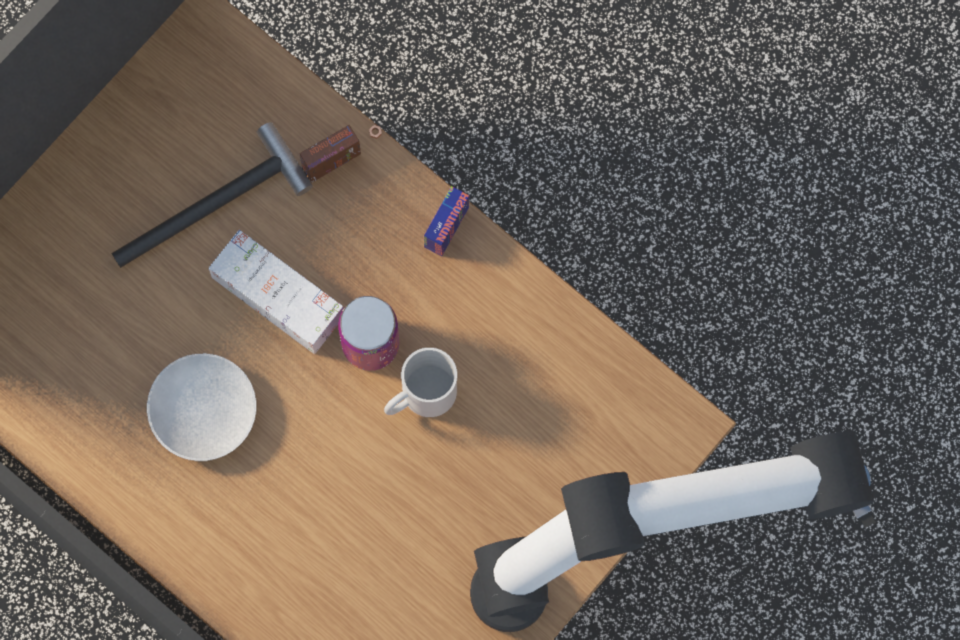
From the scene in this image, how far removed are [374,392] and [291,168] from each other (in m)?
0.34

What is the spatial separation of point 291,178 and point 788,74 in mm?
1253

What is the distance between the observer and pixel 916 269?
4910mm

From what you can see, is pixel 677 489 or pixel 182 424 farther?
pixel 182 424

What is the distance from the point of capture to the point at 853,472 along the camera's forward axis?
3431 mm

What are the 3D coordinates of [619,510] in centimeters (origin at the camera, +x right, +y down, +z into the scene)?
(16.4, 22.4, 336.8)

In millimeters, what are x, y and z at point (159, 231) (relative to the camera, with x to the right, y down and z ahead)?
(-451, -125, 4030)

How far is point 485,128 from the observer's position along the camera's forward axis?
4957mm

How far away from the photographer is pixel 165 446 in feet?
12.97

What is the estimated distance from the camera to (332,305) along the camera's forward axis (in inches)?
156.35

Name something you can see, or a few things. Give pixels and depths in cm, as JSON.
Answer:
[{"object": "bowl", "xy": [201, 407], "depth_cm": 399.8}]

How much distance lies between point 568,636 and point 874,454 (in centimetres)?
60.4

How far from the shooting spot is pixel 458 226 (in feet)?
13.32

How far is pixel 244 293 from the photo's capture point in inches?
156.45

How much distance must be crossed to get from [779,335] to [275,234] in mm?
1160

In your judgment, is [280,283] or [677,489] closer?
[677,489]

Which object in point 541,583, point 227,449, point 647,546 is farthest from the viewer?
point 647,546

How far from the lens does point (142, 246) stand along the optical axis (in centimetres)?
402.6
